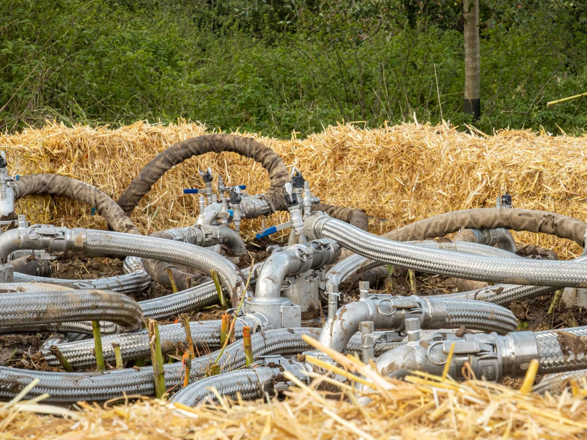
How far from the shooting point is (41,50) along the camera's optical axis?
11.2m

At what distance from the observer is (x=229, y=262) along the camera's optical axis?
5.02 meters

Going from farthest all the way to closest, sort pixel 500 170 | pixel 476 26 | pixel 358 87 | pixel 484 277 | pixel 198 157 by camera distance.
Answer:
pixel 358 87 > pixel 476 26 > pixel 198 157 > pixel 500 170 > pixel 484 277

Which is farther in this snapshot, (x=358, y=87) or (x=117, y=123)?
(x=358, y=87)

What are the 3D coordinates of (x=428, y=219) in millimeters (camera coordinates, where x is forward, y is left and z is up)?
(5993, -1113, 5)

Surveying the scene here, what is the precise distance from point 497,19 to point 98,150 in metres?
6.89

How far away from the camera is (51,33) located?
37.9 ft

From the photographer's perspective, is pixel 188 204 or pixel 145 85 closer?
pixel 188 204

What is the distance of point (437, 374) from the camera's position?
2.58 m

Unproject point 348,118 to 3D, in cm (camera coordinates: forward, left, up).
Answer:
(1255, -94, 173)

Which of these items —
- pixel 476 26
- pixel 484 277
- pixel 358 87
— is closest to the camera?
pixel 484 277

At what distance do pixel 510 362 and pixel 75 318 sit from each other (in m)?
2.02

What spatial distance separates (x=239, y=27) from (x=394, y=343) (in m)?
16.4

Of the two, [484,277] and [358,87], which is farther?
[358,87]

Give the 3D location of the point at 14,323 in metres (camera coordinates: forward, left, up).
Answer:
(3.34, 1.26, -0.47)

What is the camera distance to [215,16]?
1789 centimetres

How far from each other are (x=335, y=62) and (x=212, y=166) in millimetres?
6632

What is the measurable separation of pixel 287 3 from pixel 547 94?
5.77 m

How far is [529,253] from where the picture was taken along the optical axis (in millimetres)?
6150

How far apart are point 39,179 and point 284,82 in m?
7.81

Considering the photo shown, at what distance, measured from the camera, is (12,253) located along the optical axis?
6.00m

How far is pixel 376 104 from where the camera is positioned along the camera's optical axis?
1294 cm

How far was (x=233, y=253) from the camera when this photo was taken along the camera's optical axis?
672 cm
